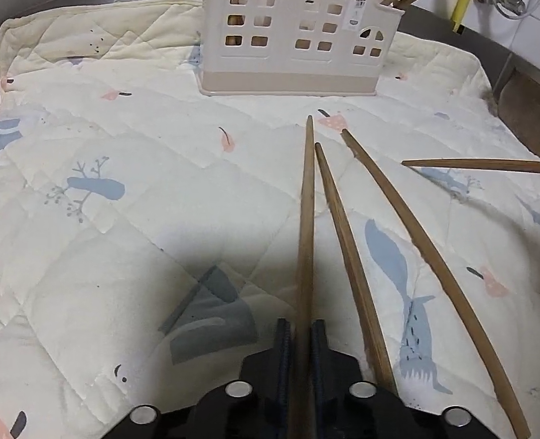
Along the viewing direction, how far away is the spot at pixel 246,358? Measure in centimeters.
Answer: ~9.6 cm
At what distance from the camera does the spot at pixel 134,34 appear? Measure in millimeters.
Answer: ~275 mm
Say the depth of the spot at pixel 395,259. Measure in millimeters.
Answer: ~155 mm
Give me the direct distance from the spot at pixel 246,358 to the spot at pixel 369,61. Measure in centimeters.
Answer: ~30.0 cm
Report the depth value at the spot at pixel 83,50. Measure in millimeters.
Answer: ~263 mm
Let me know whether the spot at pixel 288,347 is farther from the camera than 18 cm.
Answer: nope
